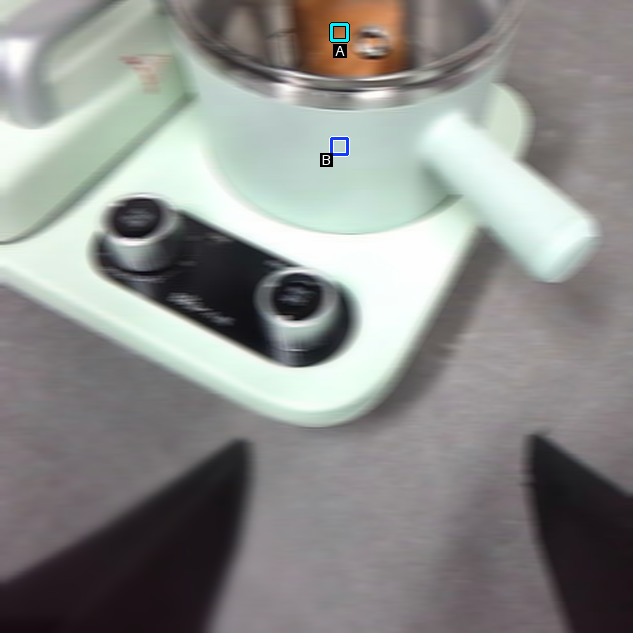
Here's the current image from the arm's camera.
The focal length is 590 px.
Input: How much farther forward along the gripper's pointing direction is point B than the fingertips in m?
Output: 0.164 m
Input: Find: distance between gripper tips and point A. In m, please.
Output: 0.223 m
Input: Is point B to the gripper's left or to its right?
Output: left
